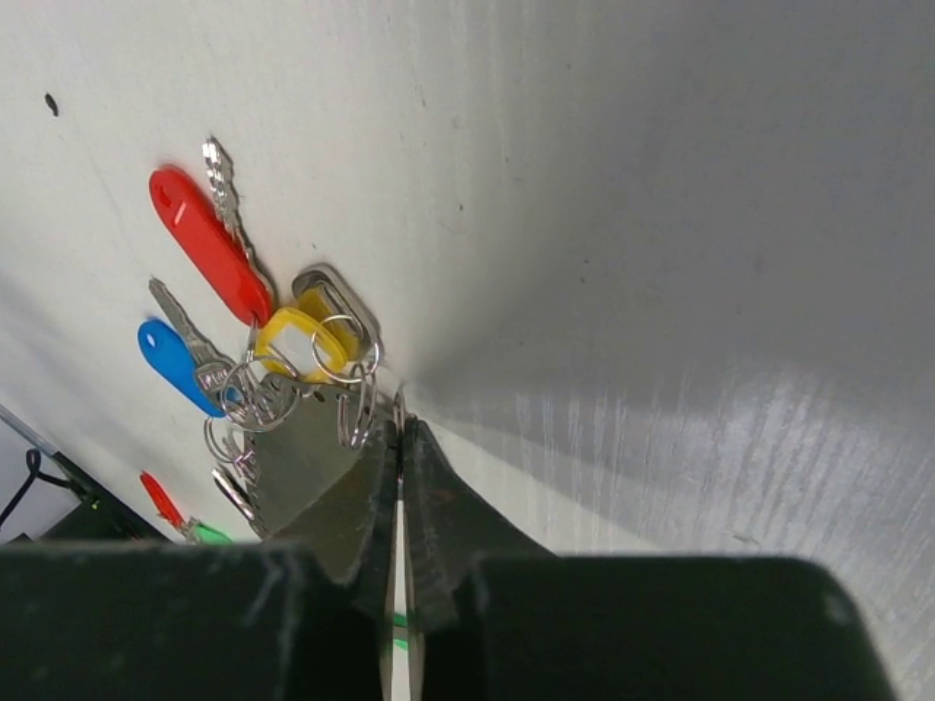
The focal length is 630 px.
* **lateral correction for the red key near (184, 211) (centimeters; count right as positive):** -5.7
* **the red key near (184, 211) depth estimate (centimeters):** 16.4
